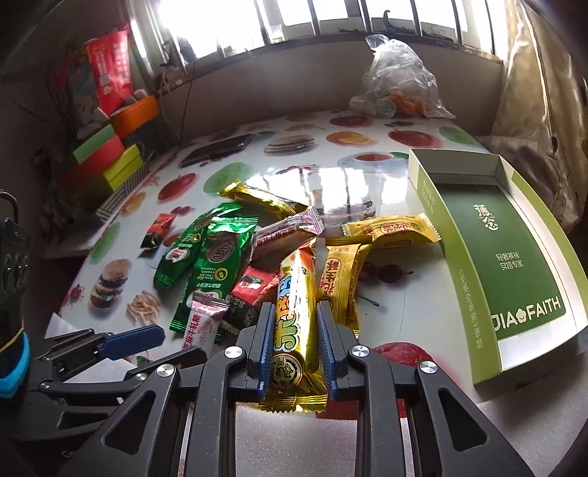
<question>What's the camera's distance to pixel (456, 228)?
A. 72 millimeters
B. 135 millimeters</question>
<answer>B. 135 millimeters</answer>
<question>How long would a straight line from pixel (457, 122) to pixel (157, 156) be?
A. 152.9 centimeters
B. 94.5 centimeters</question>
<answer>B. 94.5 centimeters</answer>
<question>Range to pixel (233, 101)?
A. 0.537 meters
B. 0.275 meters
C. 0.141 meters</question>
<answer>A. 0.537 meters</answer>
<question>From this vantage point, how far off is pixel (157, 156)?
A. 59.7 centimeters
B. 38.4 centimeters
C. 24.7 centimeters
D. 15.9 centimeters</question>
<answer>A. 59.7 centimeters</answer>
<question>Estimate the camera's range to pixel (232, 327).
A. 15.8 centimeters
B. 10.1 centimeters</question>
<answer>A. 15.8 centimeters</answer>
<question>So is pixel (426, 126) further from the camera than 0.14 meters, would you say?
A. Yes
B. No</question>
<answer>A. Yes</answer>
